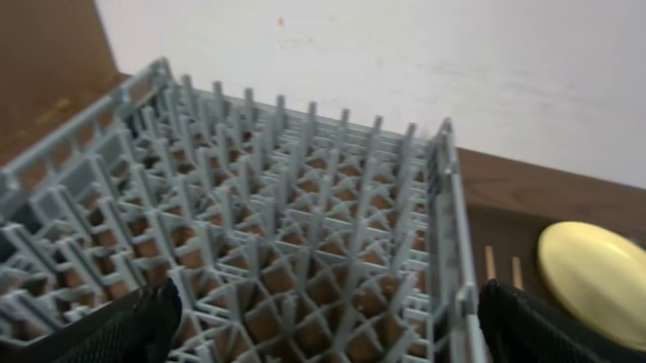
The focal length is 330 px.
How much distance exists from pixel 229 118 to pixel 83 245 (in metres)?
0.300

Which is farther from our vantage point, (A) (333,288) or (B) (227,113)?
(B) (227,113)

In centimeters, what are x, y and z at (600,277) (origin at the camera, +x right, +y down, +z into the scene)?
(37.8, 13.2, 44.6)

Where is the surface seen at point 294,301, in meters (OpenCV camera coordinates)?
(-0.033, 0.126, 0.344)

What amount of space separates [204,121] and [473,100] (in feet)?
1.516

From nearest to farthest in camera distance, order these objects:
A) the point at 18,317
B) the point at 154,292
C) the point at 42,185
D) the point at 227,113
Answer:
the point at 154,292 → the point at 18,317 → the point at 42,185 → the point at 227,113

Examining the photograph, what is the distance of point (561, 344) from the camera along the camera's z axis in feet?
0.210

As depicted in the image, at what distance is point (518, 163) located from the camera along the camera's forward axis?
2.030 ft

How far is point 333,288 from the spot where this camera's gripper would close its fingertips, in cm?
29.9

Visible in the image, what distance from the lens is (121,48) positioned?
643 millimetres

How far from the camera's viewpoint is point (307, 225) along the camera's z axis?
43.6 cm

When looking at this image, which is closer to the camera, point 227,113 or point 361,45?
point 361,45

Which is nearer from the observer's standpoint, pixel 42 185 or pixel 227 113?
pixel 42 185

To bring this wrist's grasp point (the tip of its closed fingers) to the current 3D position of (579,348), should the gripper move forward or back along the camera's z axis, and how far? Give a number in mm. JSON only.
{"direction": "back", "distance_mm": 36}

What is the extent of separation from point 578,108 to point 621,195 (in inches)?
7.63

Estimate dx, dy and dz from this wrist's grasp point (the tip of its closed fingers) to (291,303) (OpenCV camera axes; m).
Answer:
(-0.034, 0.090, 0.241)

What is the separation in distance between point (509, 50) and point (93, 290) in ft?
2.102

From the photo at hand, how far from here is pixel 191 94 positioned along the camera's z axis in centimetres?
55.7

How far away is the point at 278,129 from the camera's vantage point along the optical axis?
0.563m

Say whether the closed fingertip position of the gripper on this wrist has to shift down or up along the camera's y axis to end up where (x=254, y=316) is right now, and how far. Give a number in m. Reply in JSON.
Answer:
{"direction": "down", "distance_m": 0.109}

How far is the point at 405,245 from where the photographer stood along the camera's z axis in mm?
396

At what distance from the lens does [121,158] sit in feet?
1.576

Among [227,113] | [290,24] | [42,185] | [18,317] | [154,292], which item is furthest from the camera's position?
[227,113]

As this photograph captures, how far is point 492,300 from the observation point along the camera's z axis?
3.53 inches

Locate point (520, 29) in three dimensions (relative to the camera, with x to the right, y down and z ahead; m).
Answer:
(0.290, -0.228, 0.484)

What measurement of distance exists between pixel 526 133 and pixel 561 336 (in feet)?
2.034

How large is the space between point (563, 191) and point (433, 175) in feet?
0.906
